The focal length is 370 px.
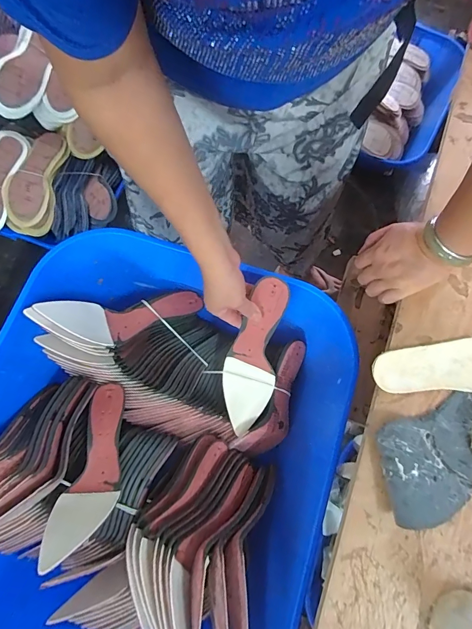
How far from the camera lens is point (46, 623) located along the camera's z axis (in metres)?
0.493

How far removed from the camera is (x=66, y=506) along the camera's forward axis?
517 mm

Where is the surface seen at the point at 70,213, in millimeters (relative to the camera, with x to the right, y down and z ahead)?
(-466, -286, 1049)

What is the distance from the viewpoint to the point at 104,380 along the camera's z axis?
61.6 cm

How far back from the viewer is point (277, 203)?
2.566 ft

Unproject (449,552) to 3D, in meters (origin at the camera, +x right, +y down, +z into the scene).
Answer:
(0.226, 0.252, 0.393)

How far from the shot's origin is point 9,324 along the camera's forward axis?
1.830 ft

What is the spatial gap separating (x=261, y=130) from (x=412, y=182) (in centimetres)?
97.0

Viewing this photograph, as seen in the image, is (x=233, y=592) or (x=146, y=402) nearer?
(x=233, y=592)

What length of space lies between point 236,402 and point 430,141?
1.150 meters

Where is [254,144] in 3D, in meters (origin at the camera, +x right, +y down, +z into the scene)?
(0.027, -0.255, 0.558)

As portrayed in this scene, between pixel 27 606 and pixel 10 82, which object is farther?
pixel 10 82

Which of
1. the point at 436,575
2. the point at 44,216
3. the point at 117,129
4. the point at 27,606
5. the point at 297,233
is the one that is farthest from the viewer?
the point at 44,216

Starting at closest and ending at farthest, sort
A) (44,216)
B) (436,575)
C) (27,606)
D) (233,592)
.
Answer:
(436,575) < (233,592) < (27,606) < (44,216)

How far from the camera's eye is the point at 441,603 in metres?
0.374

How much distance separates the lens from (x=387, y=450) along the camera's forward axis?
402mm

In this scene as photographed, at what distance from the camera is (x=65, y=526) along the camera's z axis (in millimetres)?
490

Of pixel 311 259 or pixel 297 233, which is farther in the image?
pixel 311 259

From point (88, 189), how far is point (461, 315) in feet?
3.245

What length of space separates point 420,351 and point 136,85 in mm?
419

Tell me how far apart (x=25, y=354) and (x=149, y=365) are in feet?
0.632

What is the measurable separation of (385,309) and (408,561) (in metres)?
0.474

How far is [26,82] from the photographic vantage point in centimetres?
92.0
